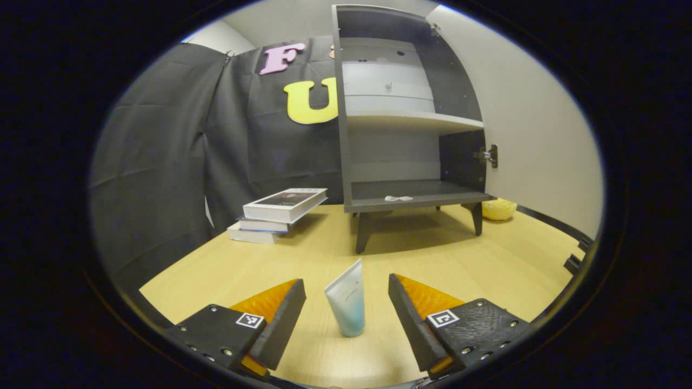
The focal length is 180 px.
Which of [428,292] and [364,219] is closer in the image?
[428,292]

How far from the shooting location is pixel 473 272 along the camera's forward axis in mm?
245

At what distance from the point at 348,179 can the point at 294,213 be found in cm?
19.4

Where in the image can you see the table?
(486, 265)

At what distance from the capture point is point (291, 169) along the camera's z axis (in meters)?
0.800

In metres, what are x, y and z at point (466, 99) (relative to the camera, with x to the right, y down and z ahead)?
(0.355, -0.324, 0.331)

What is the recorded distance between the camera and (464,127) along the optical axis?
32.8 centimetres

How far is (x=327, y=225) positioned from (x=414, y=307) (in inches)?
19.80

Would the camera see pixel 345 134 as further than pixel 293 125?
No

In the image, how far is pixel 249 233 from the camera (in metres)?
0.448

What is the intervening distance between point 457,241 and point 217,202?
1.091 meters

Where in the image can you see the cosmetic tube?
(347, 306)

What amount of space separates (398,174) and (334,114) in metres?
0.450

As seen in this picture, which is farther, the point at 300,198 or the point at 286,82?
the point at 286,82

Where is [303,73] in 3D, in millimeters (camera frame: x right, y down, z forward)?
(-236, -786, 706)

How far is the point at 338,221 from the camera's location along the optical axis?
1.997 ft

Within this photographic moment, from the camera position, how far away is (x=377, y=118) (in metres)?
0.319

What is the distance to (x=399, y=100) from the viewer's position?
0.539 m

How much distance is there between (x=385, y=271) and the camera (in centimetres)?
31.0
